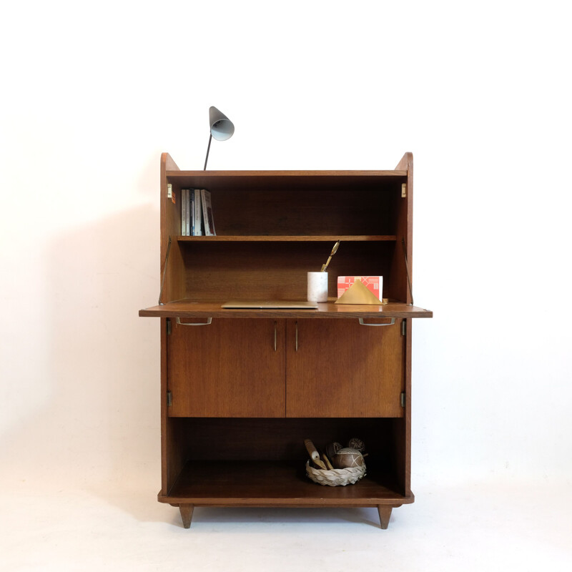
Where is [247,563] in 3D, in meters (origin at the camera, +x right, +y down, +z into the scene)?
(-0.15, 1.04, 2.03)

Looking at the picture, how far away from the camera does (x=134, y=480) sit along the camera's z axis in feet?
9.25

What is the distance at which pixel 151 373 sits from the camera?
287 centimetres

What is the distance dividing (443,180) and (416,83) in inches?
20.9

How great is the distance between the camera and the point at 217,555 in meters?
2.08

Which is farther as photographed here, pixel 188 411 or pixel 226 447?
pixel 226 447

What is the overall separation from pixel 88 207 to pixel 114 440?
1.24 m

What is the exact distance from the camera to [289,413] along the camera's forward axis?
91.2 inches

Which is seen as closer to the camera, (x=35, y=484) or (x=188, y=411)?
(x=188, y=411)

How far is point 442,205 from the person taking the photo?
9.25 ft

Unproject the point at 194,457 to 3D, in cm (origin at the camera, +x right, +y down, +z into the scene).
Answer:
(-47, 87, 275)

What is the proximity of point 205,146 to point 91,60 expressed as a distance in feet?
2.49

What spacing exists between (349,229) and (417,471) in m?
1.33

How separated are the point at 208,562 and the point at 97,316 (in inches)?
55.3

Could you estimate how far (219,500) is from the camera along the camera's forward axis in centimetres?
224

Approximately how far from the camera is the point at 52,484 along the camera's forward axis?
109 inches

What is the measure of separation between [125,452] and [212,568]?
1063 millimetres

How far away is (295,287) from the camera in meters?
2.69

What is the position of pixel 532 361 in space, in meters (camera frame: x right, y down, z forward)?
(1.30, 0.40, 2.85)

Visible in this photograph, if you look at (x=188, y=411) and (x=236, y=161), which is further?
(x=236, y=161)

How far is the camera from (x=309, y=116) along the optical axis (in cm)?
281
